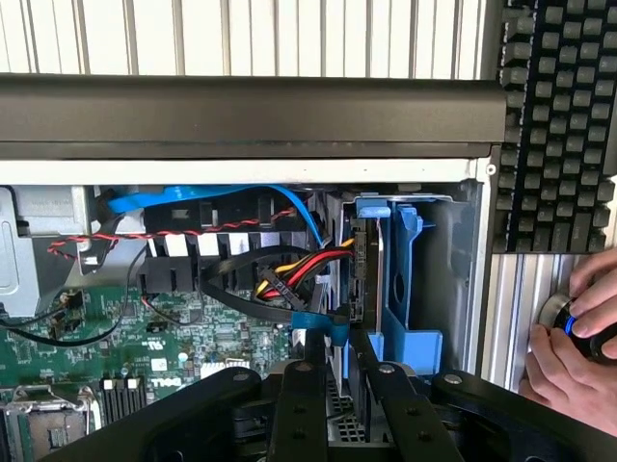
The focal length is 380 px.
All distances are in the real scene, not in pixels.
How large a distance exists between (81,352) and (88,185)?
0.778 feet

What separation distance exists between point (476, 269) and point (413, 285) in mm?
86

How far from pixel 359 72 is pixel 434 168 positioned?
7.74 inches

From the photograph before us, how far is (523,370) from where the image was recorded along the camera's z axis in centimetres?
40.6

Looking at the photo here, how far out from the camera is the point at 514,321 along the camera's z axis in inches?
15.57

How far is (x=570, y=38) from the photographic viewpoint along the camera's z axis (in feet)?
1.015

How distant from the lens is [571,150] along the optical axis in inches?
12.98

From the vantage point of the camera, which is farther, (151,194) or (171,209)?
(171,209)

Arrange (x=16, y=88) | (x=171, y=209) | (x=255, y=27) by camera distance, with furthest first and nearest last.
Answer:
(x=255, y=27) > (x=171, y=209) > (x=16, y=88)

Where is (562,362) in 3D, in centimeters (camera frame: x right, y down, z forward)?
(24.1, 12.1, 35.5)

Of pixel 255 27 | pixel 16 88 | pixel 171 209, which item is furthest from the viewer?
pixel 255 27

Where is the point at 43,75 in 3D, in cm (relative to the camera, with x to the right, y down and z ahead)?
(-11.8, -7.2, 16.8)

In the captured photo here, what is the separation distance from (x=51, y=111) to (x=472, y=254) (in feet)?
0.692

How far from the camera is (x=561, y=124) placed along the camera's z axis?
0.323 meters

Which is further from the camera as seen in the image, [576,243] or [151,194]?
[576,243]

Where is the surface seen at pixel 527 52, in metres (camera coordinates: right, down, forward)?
(0.180, -0.150, 0.307)

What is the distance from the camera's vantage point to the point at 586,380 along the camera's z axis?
0.335 m

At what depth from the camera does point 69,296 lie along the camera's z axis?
12.64 inches

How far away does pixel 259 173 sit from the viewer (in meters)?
0.174

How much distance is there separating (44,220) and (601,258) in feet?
1.517

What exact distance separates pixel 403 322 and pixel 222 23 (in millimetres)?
287

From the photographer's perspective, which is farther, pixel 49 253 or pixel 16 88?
pixel 49 253

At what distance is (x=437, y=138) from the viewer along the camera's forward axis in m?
0.176
